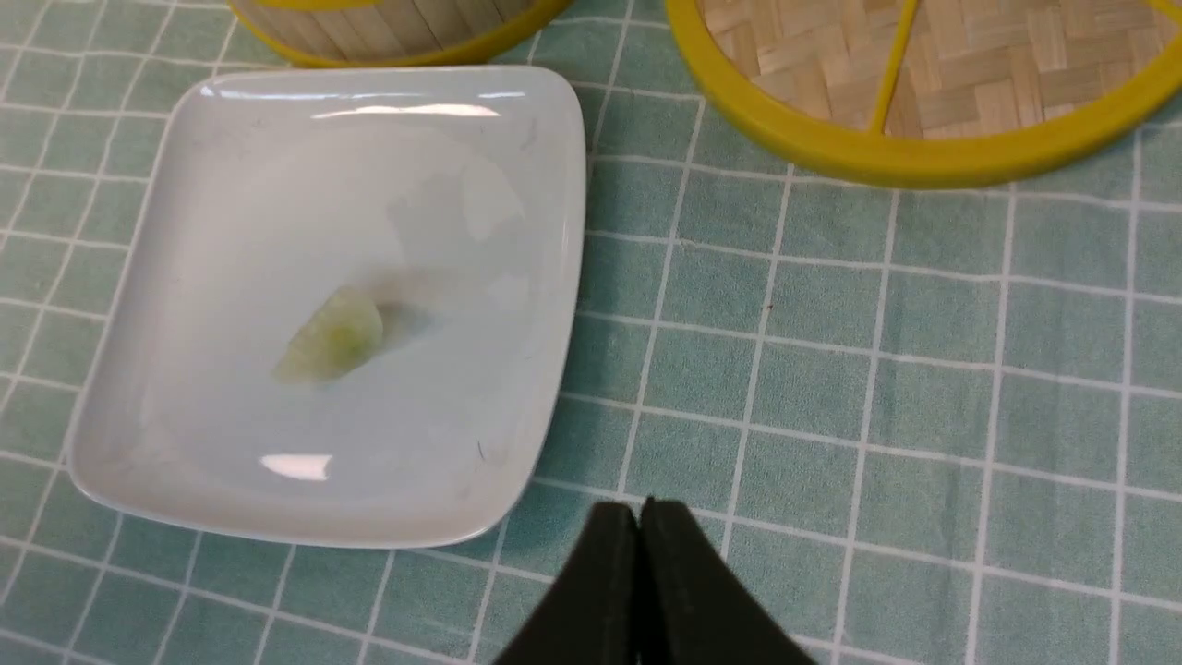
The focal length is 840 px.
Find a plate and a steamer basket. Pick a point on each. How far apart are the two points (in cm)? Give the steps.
Plate: at (388, 181), depth ≈ 43.2 cm
Steamer basket: at (326, 33), depth ≈ 42.6 cm
Offset across the image ≈ 7.9 cm
Depth offset = 43.2 − 42.6 = 0.6 cm
Total distance = √(offset across the image² + depth offset²) = √(7.9² + 0.6²) = 7.9 cm
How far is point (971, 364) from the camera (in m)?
0.342
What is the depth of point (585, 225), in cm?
40.1
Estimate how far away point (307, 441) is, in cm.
39.6
